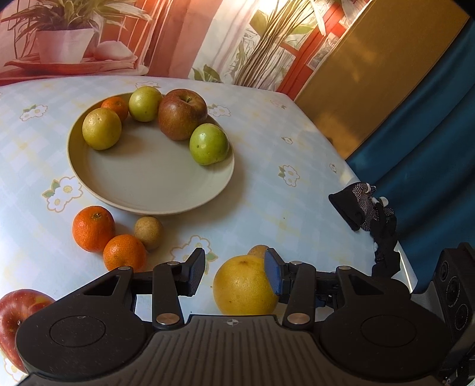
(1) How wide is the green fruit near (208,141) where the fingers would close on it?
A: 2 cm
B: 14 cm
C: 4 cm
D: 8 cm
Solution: C
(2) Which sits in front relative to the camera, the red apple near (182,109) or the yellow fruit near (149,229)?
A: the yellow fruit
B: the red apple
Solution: A
